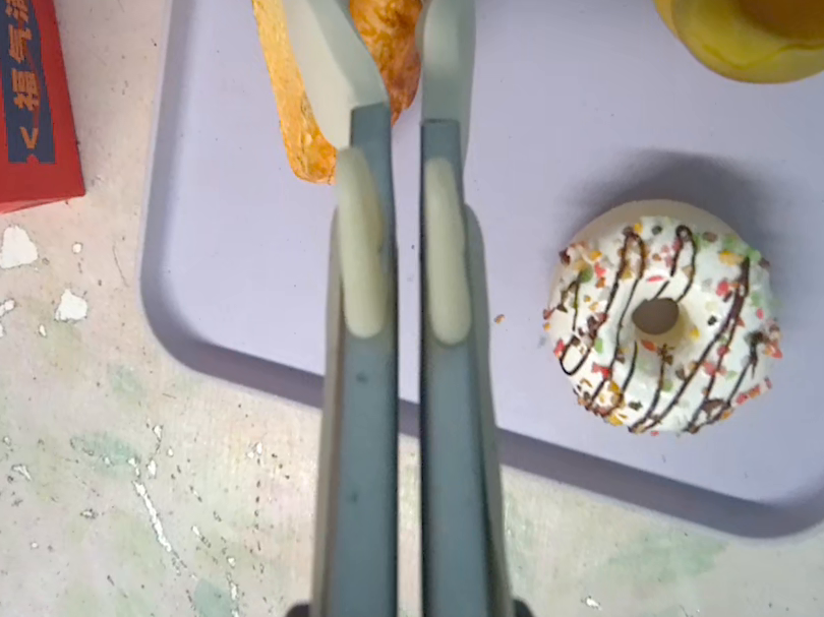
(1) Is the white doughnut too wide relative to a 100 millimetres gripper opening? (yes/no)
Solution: No
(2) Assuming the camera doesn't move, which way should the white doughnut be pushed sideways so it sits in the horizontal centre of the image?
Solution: Left
